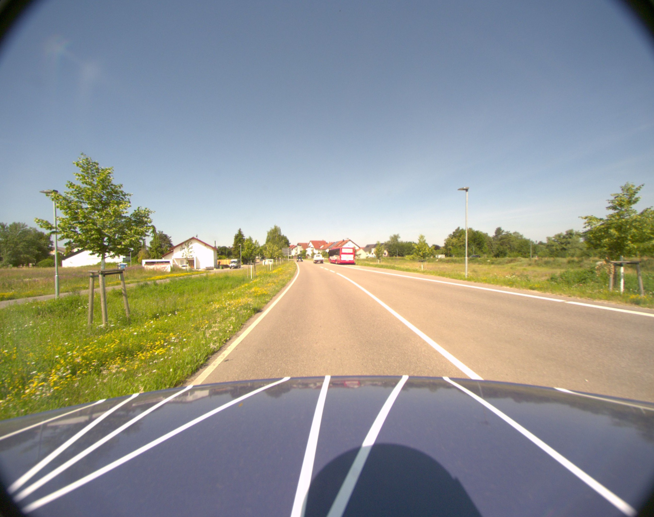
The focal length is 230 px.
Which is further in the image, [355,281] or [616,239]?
[355,281]

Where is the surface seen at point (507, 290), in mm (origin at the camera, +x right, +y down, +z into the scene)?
(7294, 1219, 9376)

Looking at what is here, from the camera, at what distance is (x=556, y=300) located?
7.30 m

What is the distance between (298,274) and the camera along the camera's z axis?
72.8ft

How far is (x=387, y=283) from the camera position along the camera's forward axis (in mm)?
12911

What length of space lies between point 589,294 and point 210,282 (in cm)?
2211

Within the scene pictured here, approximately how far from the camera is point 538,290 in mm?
8899

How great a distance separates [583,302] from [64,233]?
14.4 meters

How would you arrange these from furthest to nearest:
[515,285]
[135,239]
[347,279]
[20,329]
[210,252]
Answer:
[210,252]
[347,279]
[515,285]
[20,329]
[135,239]

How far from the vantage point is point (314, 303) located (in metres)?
8.56

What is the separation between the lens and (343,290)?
11.3 m

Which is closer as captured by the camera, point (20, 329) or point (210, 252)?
point (20, 329)

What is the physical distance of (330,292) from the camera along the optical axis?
1088 cm

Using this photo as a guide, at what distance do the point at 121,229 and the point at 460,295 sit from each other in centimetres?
1127

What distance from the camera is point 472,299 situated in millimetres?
8100

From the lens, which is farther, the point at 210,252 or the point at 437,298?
the point at 210,252

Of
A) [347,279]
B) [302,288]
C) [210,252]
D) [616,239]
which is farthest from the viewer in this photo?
[210,252]

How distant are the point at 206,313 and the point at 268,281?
29.5 ft

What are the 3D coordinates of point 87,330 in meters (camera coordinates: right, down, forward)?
(-6.22, 1.80, 5.94)

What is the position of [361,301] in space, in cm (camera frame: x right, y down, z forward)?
(123, 148, 838)

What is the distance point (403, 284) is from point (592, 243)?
7109 millimetres

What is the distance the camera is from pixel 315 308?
7654 mm

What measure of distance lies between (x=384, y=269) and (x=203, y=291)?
700 inches
